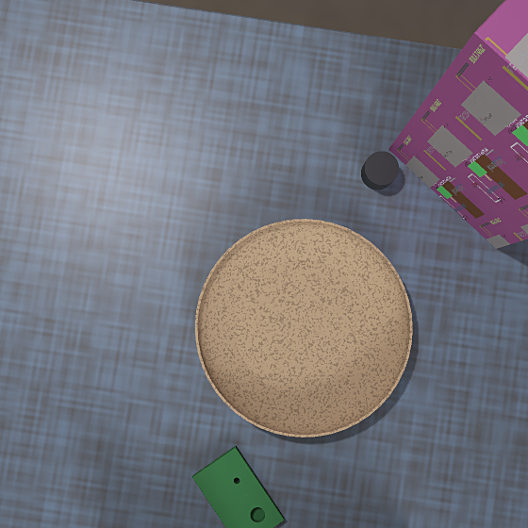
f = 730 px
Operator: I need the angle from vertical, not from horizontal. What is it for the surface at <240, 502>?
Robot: 90 deg
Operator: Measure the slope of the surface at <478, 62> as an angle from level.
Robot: 90 deg
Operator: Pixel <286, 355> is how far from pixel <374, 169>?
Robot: 16 cm
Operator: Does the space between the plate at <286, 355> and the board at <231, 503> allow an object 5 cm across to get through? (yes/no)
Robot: no
